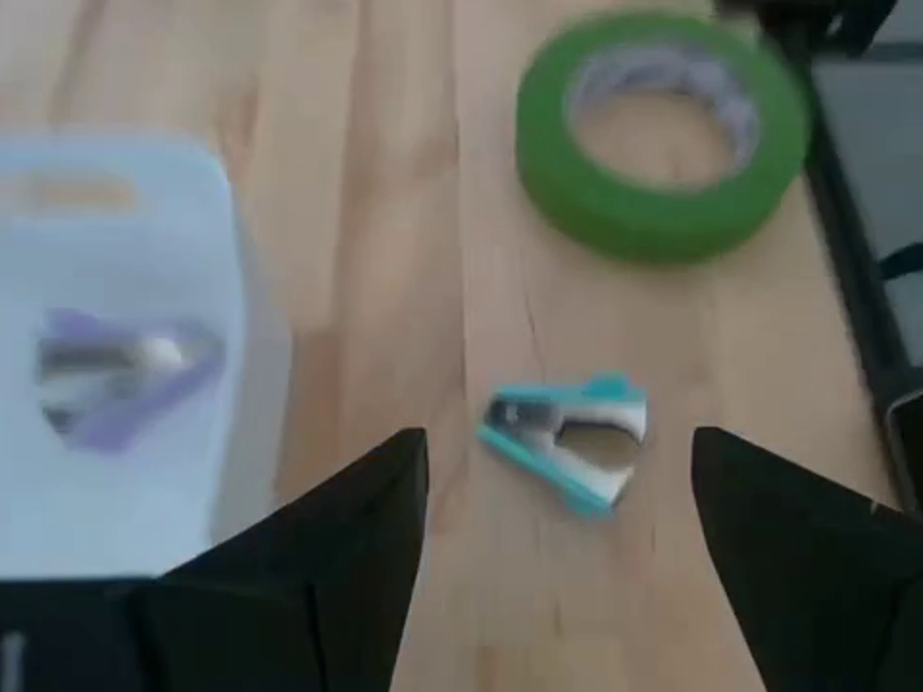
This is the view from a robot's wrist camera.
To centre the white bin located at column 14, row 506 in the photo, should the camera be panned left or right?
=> Left
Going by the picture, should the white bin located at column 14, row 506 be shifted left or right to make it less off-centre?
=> Right
